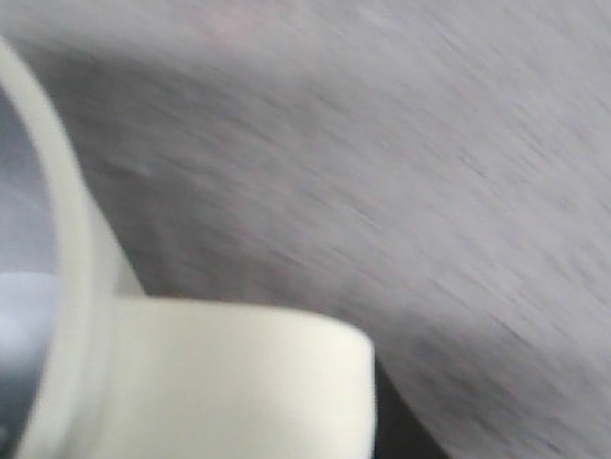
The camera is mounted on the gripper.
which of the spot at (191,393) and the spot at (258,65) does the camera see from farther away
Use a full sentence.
When the spot at (191,393) and the spot at (258,65) are compared by camera distance, the farther is the spot at (258,65).
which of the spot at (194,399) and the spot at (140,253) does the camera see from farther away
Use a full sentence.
When the spot at (194,399) and the spot at (140,253) are compared by camera distance, the farther is the spot at (140,253).
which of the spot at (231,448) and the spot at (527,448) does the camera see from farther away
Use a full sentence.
When the spot at (231,448) and the spot at (527,448) are compared by camera distance, the farther is the spot at (527,448).
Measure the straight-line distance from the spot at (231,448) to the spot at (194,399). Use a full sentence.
The estimated distance from the spot at (194,399) to the spot at (231,448) is 0.3 inches.
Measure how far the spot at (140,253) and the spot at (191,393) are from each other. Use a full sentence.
The real-world distance between the spot at (140,253) and the spot at (191,393) is approximately 4.6 inches.
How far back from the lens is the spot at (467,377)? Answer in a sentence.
The distance from the camera to the spot at (467,377) comes out to 7.0 inches.
